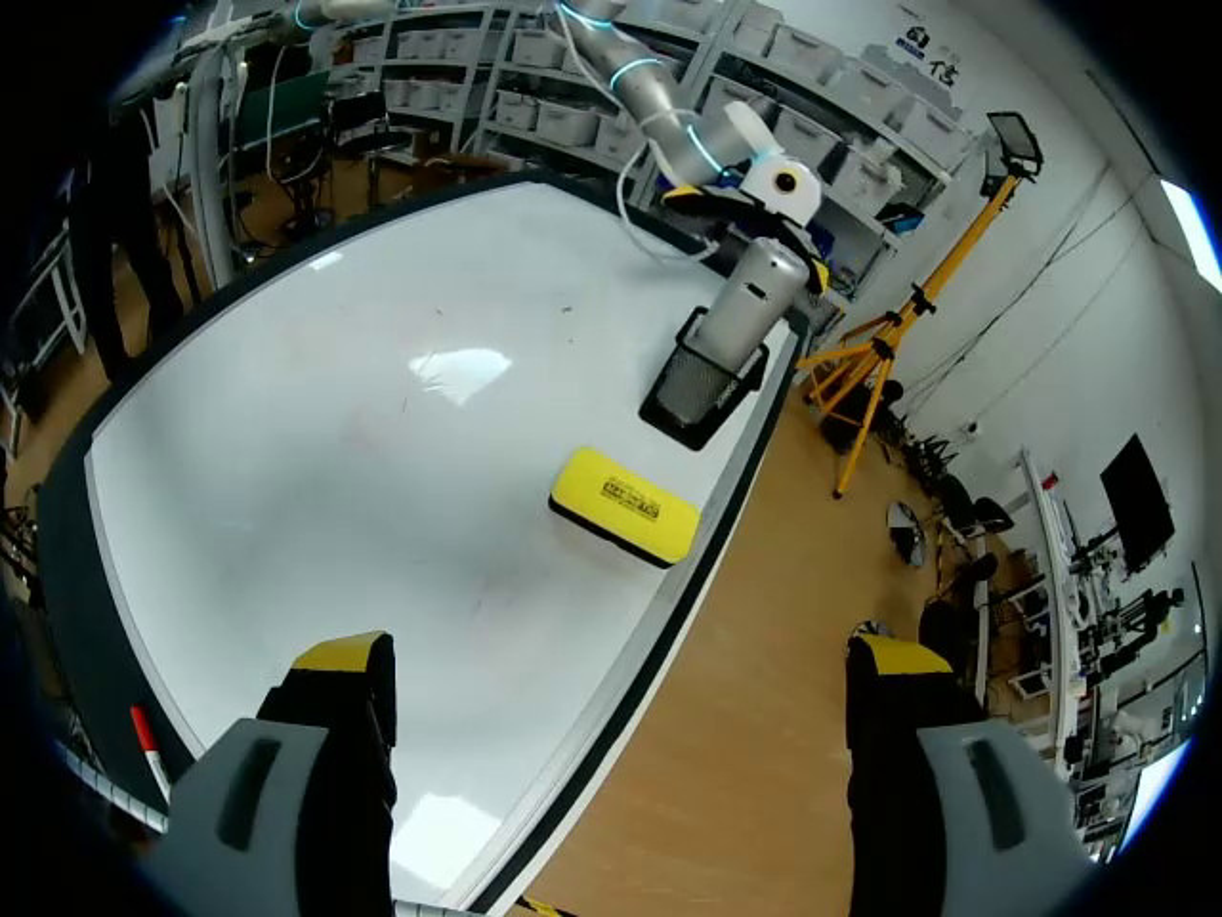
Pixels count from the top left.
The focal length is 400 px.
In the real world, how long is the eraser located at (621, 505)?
111 millimetres

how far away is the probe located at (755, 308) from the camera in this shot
280 millimetres

